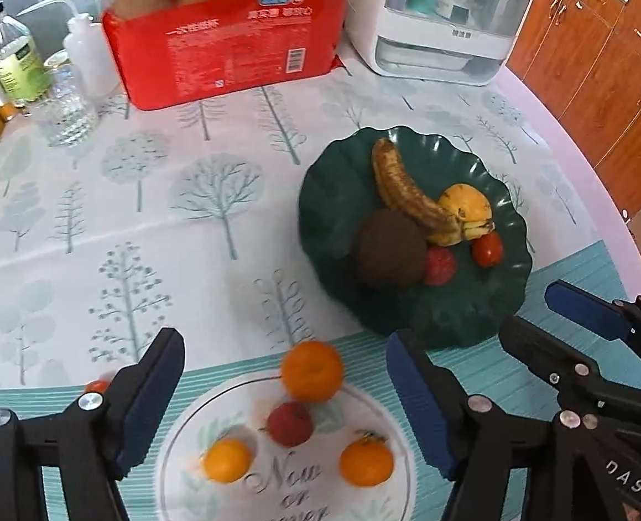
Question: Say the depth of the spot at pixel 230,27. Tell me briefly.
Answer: From the lens, the spot at pixel 230,27 is about 0.295m away.

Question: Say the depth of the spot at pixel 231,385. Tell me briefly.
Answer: From the lens, the spot at pixel 231,385 is about 0.245m away.

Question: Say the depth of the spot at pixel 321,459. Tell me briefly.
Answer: From the lens, the spot at pixel 321,459 is about 0.230m away.

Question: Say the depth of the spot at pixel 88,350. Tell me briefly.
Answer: From the lens, the spot at pixel 88,350 is about 0.235m away.

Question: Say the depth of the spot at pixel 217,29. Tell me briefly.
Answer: From the lens, the spot at pixel 217,29 is about 0.290m away.

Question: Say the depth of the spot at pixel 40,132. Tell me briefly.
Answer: From the lens, the spot at pixel 40,132 is about 0.333m away.

